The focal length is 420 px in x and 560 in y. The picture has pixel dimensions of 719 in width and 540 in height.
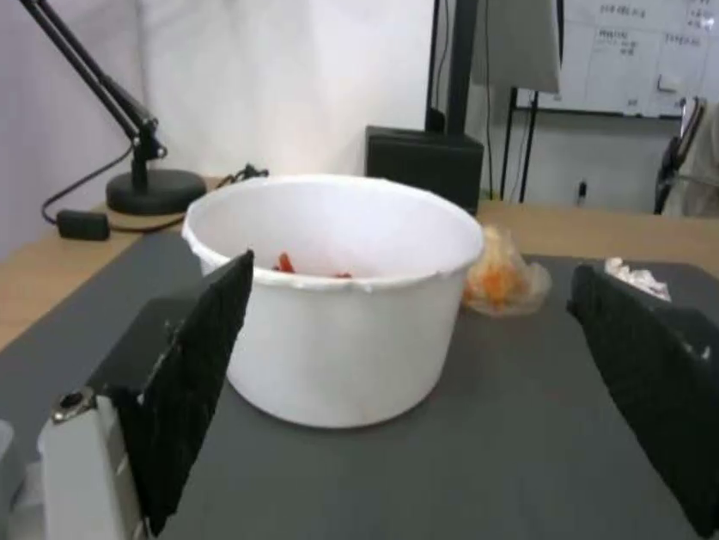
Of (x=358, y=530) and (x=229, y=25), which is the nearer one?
(x=358, y=530)

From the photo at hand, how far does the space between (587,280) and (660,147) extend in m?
3.496

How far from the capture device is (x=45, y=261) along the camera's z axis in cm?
47.8

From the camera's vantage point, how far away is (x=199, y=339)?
9.6cm

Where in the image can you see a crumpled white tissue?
(637, 278)

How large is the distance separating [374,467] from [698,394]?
0.212 metres

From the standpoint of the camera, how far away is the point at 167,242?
545mm

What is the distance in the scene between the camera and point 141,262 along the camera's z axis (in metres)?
0.487

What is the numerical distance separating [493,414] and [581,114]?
2.893m

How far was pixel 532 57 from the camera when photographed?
5.654 ft

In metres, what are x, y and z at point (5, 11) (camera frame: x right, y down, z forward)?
(-0.609, -0.333, 0.744)

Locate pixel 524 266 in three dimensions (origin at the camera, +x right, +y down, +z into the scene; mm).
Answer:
(178, -3, 436)

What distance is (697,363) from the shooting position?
2.96 inches

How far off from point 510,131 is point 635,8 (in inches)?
36.42

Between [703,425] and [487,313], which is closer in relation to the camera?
[703,425]

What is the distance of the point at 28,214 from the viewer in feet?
2.735

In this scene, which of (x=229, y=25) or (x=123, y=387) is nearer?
(x=123, y=387)

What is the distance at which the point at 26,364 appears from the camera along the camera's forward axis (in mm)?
324
